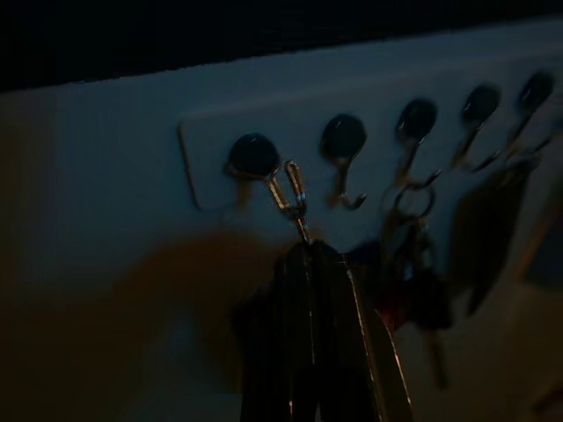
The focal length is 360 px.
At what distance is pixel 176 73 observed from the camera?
11.3cm

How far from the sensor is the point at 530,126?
19.5 cm

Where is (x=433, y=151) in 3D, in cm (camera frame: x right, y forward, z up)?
(6.9, 17.0, 2.7)

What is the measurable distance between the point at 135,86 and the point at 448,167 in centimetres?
14.5

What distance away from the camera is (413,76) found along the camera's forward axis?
0.151 metres

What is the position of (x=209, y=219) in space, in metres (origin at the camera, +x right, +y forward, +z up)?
(-0.029, 0.135, -0.003)

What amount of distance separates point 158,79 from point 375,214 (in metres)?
0.108

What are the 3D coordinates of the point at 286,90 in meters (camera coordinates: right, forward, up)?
(0.000, 0.129, 0.042)

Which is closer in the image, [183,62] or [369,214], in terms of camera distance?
[183,62]

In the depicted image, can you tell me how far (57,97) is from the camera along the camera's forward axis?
0.333 ft

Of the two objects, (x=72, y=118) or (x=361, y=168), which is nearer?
(x=72, y=118)

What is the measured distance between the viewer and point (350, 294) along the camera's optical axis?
79mm

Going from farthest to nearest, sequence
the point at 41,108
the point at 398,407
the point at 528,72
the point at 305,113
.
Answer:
the point at 528,72 → the point at 305,113 → the point at 41,108 → the point at 398,407

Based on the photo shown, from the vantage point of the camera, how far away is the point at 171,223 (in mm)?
130

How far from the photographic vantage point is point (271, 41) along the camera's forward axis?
0.405 feet

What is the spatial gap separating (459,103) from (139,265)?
6.04 inches

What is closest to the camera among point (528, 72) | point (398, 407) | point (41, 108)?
point (398, 407)

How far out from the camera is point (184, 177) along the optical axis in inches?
4.91

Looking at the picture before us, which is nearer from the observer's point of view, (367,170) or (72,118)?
(72,118)

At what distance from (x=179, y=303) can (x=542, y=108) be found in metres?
0.207

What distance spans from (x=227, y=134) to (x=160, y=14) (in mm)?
40

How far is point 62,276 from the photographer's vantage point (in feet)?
0.403

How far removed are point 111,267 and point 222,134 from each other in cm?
6.2
